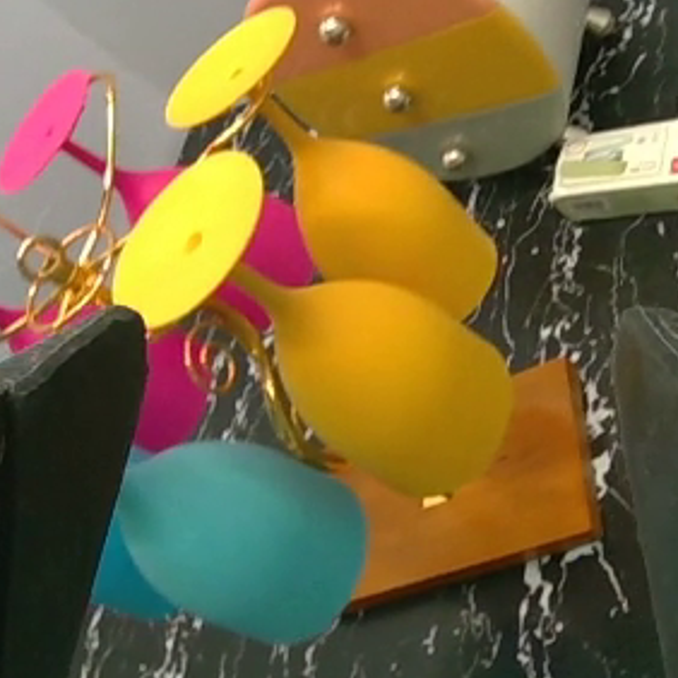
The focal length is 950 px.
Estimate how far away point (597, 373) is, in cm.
62.0
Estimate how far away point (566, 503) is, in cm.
55.9
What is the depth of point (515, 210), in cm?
74.8
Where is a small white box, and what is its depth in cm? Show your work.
Pixel: (638, 169)
Edge pixels: (633, 126), (643, 214)
Size in pixels = √((643 − 633)² + (214 − 126)²) = 89 px
Actual size ≈ 6.2 cm
Distance from the camera = focal length × actual size ÷ size in pixels = 950 × 6.2 ÷ 89 = 66.2 cm
